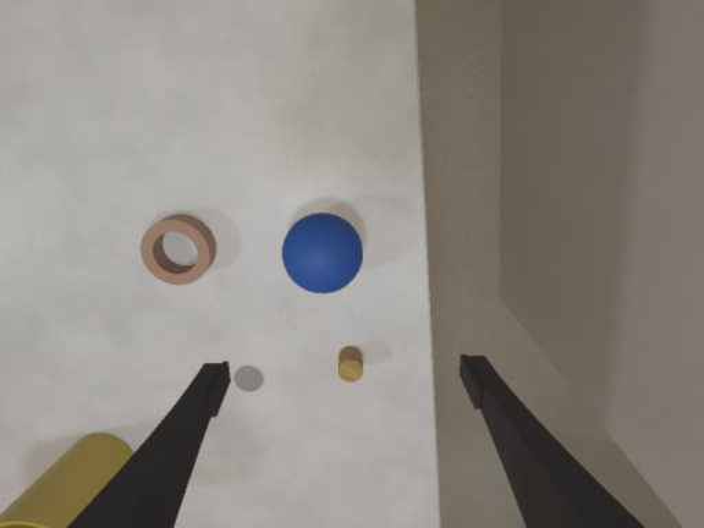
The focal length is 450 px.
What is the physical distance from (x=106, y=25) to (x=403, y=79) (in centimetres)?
19.7

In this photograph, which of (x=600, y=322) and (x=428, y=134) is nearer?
(x=600, y=322)

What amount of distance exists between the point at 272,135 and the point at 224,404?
231 mm

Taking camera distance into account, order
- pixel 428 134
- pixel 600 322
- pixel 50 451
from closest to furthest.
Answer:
pixel 50 451
pixel 600 322
pixel 428 134

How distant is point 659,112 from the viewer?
21.64 inches

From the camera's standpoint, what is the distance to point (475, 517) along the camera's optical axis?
5.090 feet

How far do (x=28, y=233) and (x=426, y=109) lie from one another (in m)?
0.958

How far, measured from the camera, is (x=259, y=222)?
33.8 centimetres

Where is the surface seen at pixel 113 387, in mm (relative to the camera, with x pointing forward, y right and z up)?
(384, -202, -104)

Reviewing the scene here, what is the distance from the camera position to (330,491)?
42.3 centimetres

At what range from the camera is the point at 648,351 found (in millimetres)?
618

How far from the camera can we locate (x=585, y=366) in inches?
31.77

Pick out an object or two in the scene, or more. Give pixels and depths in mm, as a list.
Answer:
- cylinder (349,363): 352 mm
- cup (68,483): 337 mm
- coin (248,378): 380 mm
- ball (322,253): 288 mm

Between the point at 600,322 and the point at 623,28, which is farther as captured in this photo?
the point at 600,322

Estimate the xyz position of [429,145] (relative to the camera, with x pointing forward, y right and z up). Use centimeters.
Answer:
(114.6, 19.7, 30.1)

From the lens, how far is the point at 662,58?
1.758 ft

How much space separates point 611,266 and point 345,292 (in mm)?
520

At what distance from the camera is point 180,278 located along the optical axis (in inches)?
13.07
